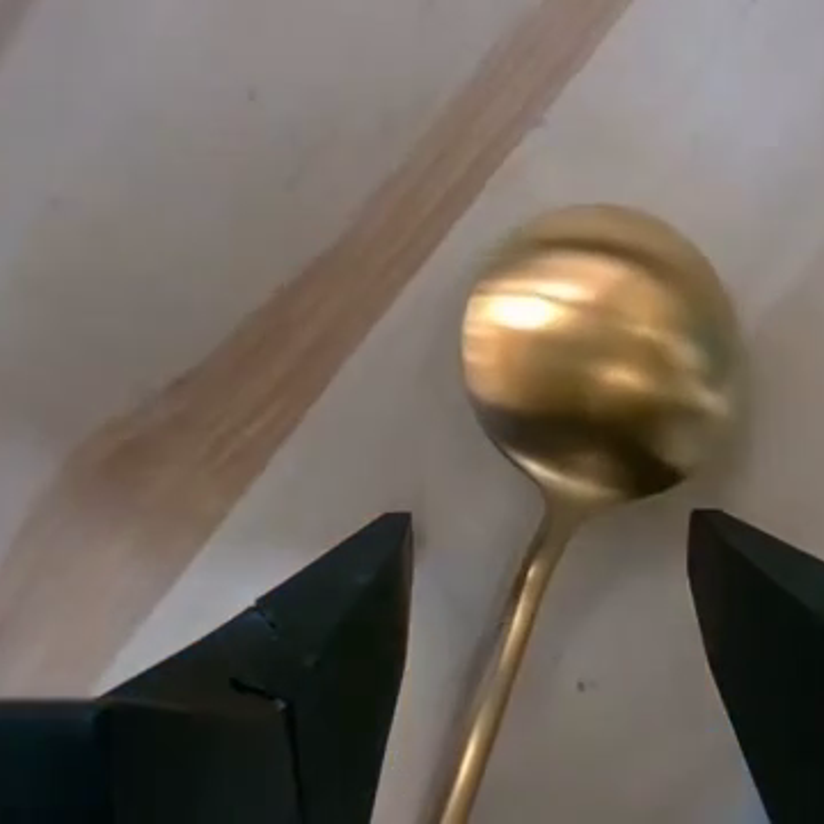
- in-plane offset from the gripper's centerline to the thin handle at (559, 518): Right 0 millimetres and up 4 millimetres.
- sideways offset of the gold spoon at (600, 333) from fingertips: Right 5 millimetres.
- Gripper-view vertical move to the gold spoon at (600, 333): Up.
